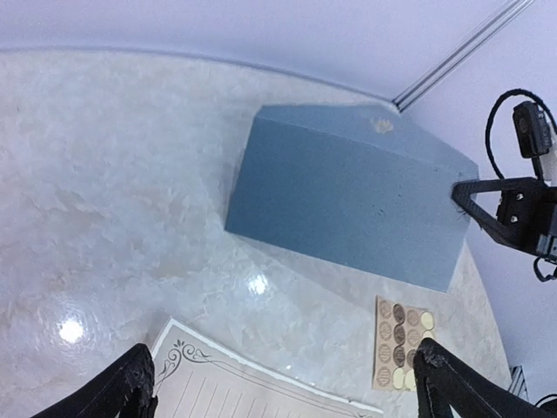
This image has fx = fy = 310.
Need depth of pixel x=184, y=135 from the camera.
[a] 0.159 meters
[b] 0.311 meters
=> b
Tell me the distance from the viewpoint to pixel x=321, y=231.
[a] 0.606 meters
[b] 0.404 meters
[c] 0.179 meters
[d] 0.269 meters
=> d
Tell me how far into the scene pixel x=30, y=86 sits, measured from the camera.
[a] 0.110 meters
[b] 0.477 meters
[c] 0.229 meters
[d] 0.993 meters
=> c
